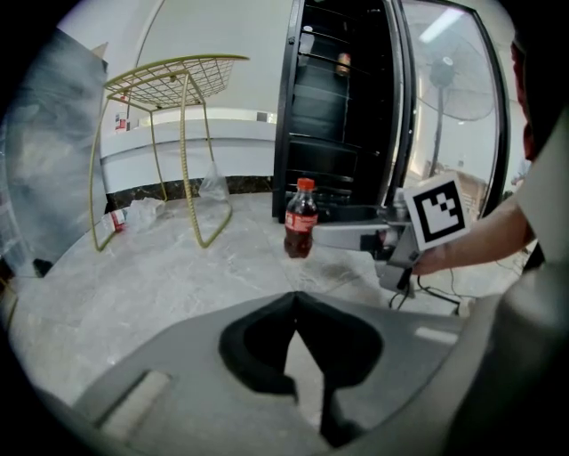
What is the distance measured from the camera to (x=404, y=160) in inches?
12.19

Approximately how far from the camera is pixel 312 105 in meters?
0.503

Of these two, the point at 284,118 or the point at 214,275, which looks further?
the point at 284,118

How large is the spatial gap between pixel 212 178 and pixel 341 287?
24.55 inches

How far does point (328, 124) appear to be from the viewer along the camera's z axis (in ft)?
1.818

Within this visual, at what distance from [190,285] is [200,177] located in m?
0.614

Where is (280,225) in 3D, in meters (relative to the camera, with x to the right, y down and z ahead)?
(-0.028, 0.002, 0.419)

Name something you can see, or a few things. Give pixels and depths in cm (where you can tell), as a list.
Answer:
- glass door [454,116]
- bottle [300,217]: 23.5 cm
- black fridge [343,106]: 51.5 cm
- gold wire table [179,79]

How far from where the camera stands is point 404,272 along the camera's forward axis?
137 millimetres

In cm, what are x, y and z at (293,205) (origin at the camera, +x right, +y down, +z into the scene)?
(0.8, -3.6, 24.0)

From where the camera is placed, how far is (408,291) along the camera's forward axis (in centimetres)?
14.0

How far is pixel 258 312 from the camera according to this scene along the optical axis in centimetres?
7.1

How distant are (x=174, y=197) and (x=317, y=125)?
0.817 meters

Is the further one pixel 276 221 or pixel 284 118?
pixel 276 221

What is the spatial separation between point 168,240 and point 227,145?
544 millimetres

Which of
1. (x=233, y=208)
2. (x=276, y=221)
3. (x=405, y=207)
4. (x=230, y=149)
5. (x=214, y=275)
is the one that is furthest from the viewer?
(x=230, y=149)

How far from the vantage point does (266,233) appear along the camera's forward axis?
1.203 ft

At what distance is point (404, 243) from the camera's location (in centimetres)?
11.9
